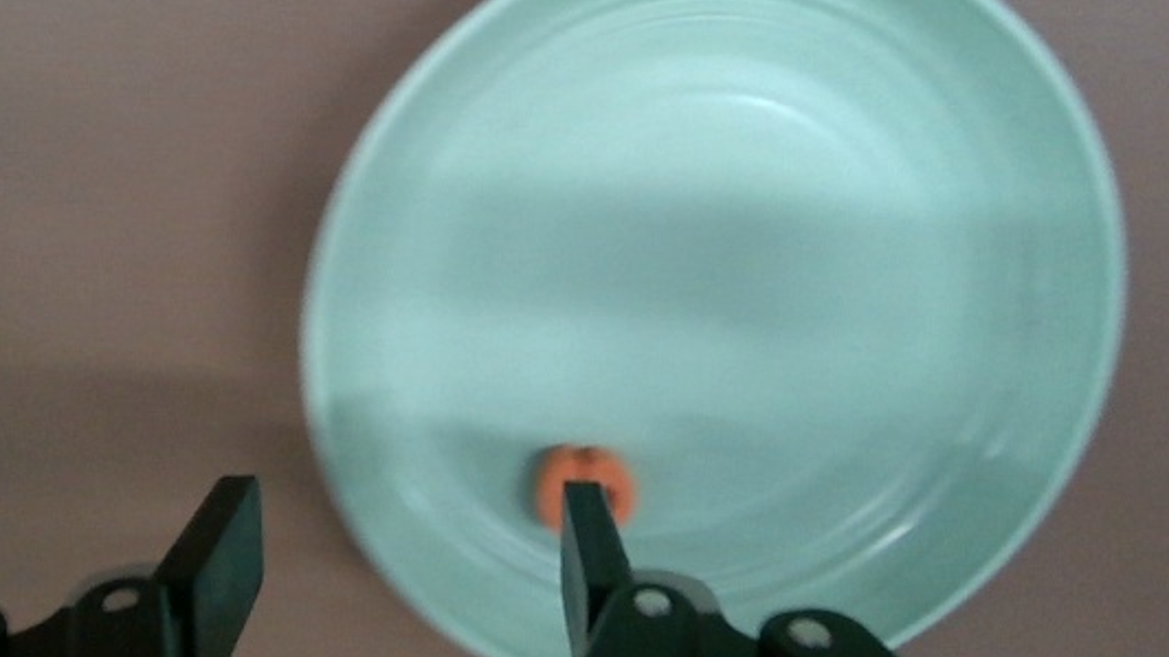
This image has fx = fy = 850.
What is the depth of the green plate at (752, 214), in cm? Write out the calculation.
Physical span ≈ 19.7 cm
Edges: (302, 337), (1123, 245)
Span in pixels = √((1123 - 302)² + (337 - 245)²) = 826 px
Distance from the camera = focal length × physical span / span in pixels = 850 × 19.7 / 826 = 20.3 cm
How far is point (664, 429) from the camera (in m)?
0.229
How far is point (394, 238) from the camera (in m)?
0.206
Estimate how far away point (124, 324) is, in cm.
21.9
